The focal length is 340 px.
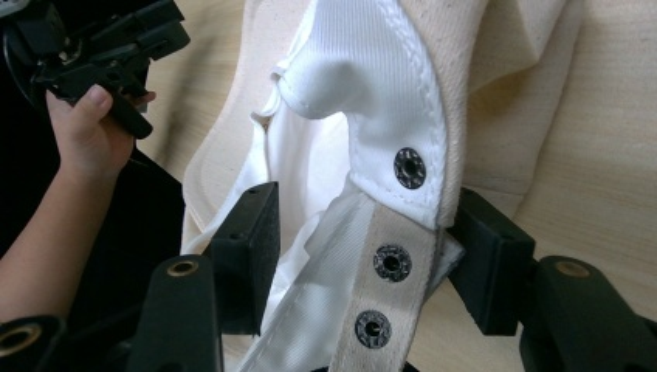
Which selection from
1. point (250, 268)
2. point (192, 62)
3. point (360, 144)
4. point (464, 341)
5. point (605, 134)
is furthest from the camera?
point (192, 62)

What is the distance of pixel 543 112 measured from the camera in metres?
0.12

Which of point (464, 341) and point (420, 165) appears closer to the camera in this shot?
point (420, 165)

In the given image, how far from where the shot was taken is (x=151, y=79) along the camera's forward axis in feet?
1.64

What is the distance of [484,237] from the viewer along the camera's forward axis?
0.07 meters

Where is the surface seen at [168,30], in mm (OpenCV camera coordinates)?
(-143, -139, 300)

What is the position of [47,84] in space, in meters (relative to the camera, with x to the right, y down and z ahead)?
(-0.246, -0.089, 0.293)

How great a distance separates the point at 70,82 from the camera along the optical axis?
0.968ft

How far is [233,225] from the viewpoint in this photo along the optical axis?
78mm

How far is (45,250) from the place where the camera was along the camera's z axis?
36.9 cm

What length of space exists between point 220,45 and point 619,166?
0.34 metres

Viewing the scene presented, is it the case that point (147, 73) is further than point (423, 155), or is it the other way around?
point (147, 73)

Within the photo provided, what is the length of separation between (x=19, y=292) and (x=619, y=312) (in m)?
0.50

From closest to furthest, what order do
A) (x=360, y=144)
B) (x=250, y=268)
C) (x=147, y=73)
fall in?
(x=250, y=268) < (x=360, y=144) < (x=147, y=73)

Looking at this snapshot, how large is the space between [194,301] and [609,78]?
14.4cm

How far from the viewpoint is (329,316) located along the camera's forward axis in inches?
4.18

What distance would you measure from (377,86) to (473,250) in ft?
0.14

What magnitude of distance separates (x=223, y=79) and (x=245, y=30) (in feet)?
0.20

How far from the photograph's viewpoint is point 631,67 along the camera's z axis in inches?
4.36

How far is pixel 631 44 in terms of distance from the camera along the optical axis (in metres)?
0.11

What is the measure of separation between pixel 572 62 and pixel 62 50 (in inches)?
14.57

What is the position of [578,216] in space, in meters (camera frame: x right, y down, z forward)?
(0.088, 0.011, 0.117)

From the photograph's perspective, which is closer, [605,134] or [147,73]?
[605,134]
